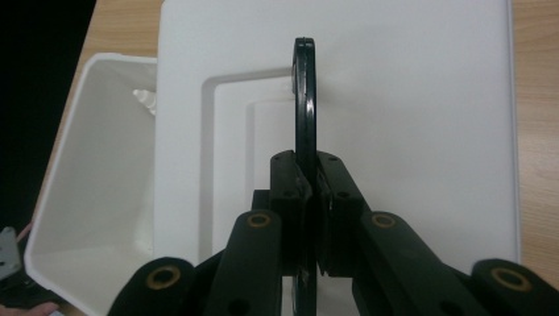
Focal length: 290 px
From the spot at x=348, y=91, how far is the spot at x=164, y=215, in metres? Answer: Around 0.124m
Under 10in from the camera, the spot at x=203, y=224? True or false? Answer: True
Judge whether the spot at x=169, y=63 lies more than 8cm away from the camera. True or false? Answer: True
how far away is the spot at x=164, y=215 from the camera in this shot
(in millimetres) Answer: Around 164mm
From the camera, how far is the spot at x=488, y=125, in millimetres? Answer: Around 128mm
